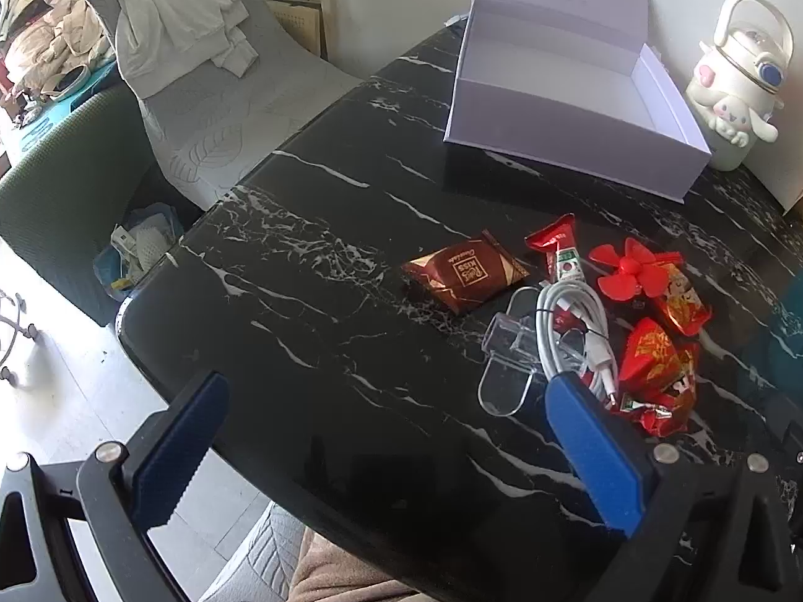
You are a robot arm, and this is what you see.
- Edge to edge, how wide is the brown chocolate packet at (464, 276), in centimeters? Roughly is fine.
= 4
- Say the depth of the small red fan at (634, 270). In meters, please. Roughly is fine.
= 0.19
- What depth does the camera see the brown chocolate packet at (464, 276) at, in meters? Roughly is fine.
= 0.21
